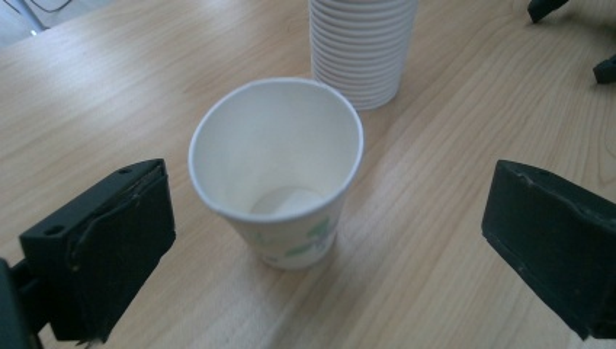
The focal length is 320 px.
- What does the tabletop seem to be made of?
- Wood or wood-effect laminate
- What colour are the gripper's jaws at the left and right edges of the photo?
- Black
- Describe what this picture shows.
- An empty white cup with a faint green pattern stands on a light wood-grain table between two black gripper jaws, with a stack of white cups behind it.
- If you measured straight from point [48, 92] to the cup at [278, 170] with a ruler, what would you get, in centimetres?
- I'd say 24.1 cm.
